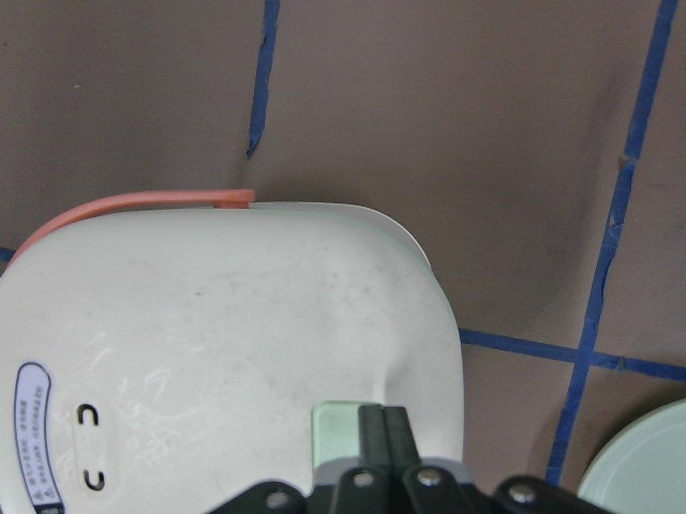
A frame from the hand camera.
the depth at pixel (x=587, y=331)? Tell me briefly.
0.333 meters from the camera.

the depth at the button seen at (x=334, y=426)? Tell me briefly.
0.163 meters from the camera.

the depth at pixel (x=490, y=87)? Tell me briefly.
0.318 meters from the camera.

